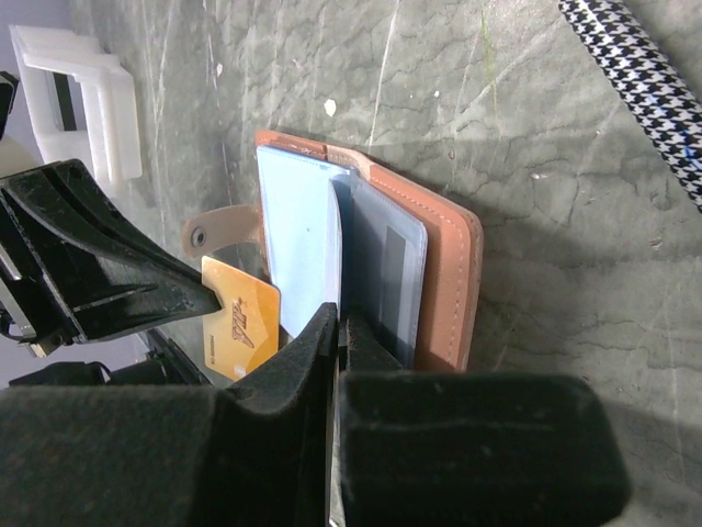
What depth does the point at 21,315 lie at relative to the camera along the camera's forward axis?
233mm

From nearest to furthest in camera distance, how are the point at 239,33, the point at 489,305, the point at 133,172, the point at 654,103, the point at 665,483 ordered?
the point at 654,103, the point at 665,483, the point at 489,305, the point at 239,33, the point at 133,172

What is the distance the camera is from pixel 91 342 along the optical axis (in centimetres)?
25.0

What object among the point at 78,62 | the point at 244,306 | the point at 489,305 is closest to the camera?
the point at 489,305

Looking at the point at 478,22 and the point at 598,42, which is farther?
the point at 478,22

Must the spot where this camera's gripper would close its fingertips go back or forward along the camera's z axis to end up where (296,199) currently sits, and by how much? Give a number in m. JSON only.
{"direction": "forward", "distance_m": 0.035}

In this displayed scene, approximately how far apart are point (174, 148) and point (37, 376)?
28.9 cm

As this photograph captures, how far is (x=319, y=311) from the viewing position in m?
0.138

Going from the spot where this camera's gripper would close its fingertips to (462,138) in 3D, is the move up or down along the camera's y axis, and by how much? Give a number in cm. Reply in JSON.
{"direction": "up", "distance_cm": 5.2}

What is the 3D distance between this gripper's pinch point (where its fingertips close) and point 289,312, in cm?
7.7

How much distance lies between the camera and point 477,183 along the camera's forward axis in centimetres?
12.2

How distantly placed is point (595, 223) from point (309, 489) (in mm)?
82

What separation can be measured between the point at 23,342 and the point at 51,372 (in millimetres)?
244

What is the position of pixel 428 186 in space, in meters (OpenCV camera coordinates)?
(0.022, -0.024, 0.137)

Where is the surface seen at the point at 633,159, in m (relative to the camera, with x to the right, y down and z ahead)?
(0.058, -0.021, 0.090)

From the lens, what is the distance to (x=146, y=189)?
0.449 m

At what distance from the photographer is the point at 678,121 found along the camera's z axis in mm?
76

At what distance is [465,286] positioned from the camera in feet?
0.331

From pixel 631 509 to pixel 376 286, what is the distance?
8.7cm

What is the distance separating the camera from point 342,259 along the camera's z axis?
0.503ft

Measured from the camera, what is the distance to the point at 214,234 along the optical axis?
218 millimetres

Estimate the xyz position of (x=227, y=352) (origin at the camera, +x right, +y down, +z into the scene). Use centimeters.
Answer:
(-8.1, 5.7, 26.5)

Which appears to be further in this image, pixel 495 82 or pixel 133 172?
pixel 133 172

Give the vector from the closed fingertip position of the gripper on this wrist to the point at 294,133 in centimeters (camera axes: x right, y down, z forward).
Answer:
(-2.6, -7.4, 4.4)

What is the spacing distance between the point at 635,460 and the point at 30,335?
0.933 ft

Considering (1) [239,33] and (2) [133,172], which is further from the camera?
(2) [133,172]

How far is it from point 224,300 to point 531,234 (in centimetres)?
18.6
